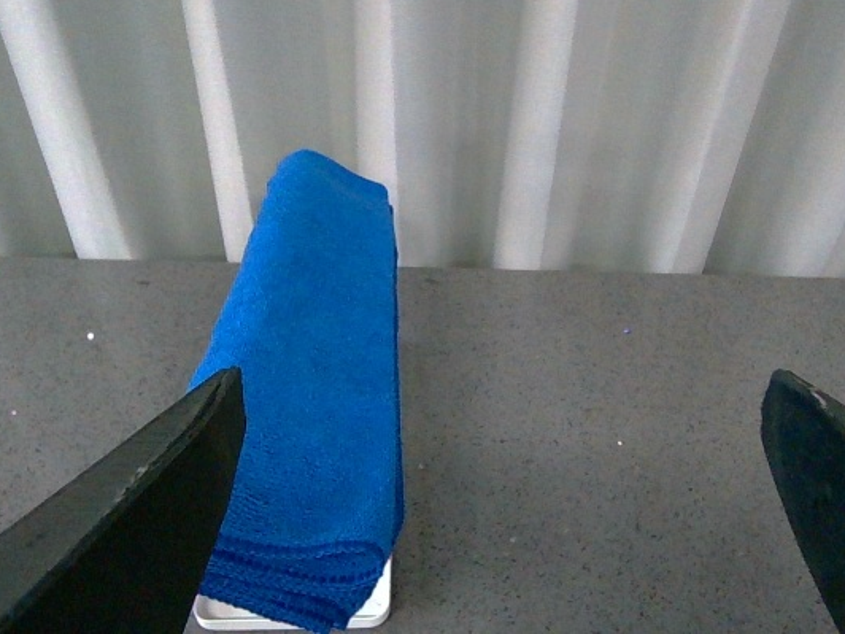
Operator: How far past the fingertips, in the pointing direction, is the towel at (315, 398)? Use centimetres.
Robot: Roughly 14.7 centimetres
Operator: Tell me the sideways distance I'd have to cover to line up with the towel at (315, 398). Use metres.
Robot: Left 0.067 metres
